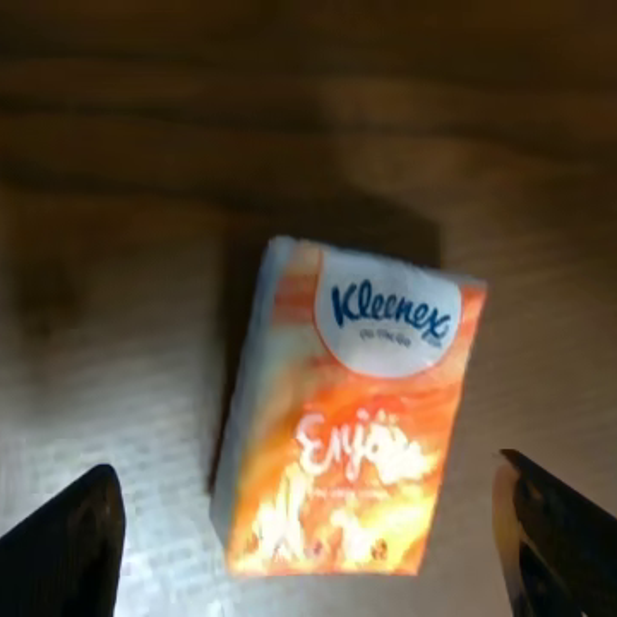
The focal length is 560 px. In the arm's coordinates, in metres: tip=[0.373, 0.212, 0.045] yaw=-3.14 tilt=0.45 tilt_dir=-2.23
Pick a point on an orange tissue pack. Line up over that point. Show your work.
Orange tissue pack: pixel (350, 412)
Where the gripper would land: (267, 469)
Gap right in the image ≈ 0.017 m
Gap up in the image ≈ 0.011 m
Image right, in the arm's axes = (cos(yaw), sin(yaw)) = (cos(-3.14), sin(-3.14)) = (-1.000, -0.002)
Image up, in the arm's axes = (-sin(yaw), cos(yaw)) = (0.002, -1.000)
Move = gap right × image right + gap up × image up = 0.017 × (-1.000, -0.002) + 0.011 × (0.002, -1.000) = (-0.017, -0.011) m
Goal = tip + move = (0.373, 0.212) + (-0.017, -0.011) = (0.356, 0.201) m
Distance to move = √((-0.017)² + (-0.011)²) = 0.02025 m
Lined up already (within 0.02 m)? 0.02025 ≥ 0.02, so no
